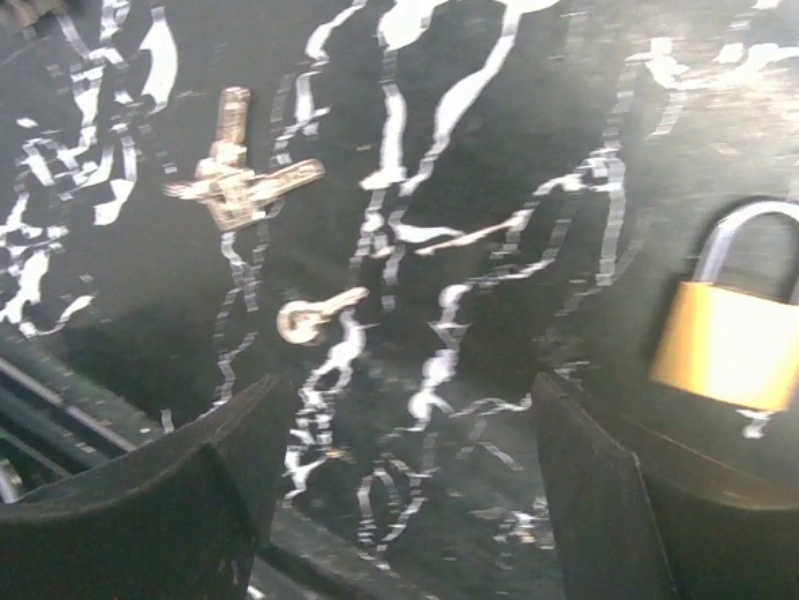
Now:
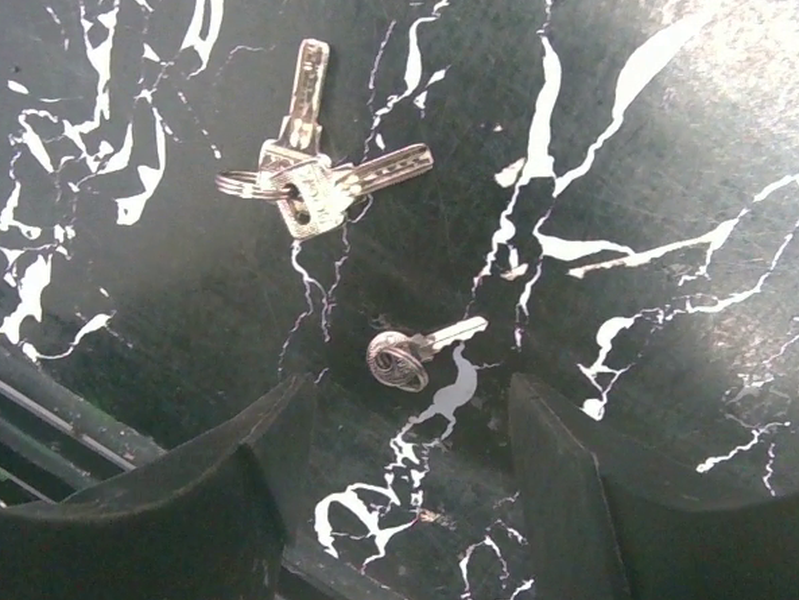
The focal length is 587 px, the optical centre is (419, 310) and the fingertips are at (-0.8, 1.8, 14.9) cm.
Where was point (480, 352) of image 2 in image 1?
[365, 315]
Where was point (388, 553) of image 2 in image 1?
[306, 488]
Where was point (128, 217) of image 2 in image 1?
[103, 219]
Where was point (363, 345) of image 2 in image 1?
[277, 312]
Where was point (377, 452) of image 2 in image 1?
[291, 400]
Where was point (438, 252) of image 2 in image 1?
[327, 239]
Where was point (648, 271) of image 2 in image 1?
[473, 249]
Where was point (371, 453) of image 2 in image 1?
[286, 401]
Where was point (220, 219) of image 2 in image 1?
[172, 218]
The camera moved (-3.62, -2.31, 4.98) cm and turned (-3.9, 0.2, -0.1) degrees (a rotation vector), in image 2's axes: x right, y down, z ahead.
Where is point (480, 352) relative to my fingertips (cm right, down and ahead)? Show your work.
In image 1: (365, 315)
Lens distortion: small
Without the rotation = (365, 315) rotated by (3.9, -0.2, 0.1) degrees = (363, 275)
Parallax in x = 363 - 480 = -117 px
Pixels from centre = 363 - 419 = -56 px
Depth = (focal length · move right - pixels from centre · move ahead) / parallax = (587 · (-3.62) - (-56) · 4.98) / (-117) = (-2124.94 - (-278.88)) / (-117) = -1846.06 / (-117) = 15.8 cm
Right of the camera = (x - centre x) · depth / focal length = (480 - 419) · 15.8 / 587 = 1.6 cm
Down from the camera = (y - centre y) · depth / focal length = (352 - 310) · 15.8 / 587 = 1.1 cm
Offset = (right, down, depth) - fingertips = (1.6, 1.1, 15.8) - (-0.8, 1.8, 14.9) = (2.4, -0.7, 0.9) cm
Would the fingertips close on that exact spot? maybe
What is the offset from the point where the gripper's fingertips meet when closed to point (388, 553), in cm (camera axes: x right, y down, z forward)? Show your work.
In image 1: (306, 488)
Lens distortion: small
Without the rotation = (306, 488) rotated by (3.9, -0.2, 0.1) degrees = (306, 445)
Parallax in y = 445 - 553 = -108 px
Pixels from centre = 445 - 310 = 135 px
Depth = (focal length · move down - pixels from centre · move ahead) / parallax = (587 · (-2.31) - 135 · 4.98) / (-108) = (-1355.97 - 672.3) / (-108) = -2028.27 / (-108) = 18.8 cm
Right of the camera = (x - centre x) · depth / focal length = (388 - 419) · 18.8 / 587 = -1.0 cm
Down from the camera = (y - centre y) · depth / focal length = (553 - 310) · 18.8 / 587 = 7.8 cm
Offset = (right, down, depth) - fingertips = (-1.0, 7.8, 18.8) - (-0.8, 1.8, 14.9) = (-0.2, 6.0, 3.9) cm
Would the fingertips close on that exact spot? no
